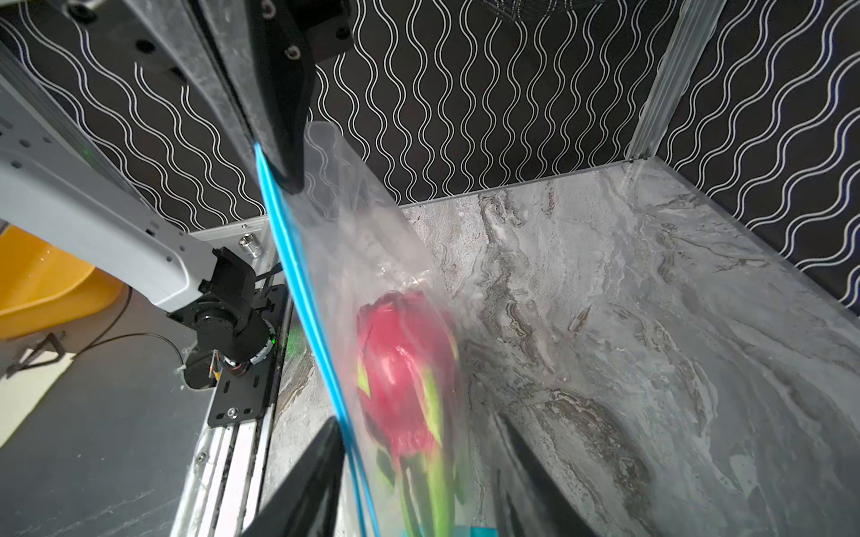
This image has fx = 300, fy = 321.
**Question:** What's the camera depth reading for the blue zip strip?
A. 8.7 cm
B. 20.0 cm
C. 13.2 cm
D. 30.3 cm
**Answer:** A

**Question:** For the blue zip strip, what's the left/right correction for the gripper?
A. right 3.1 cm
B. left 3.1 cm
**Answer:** B

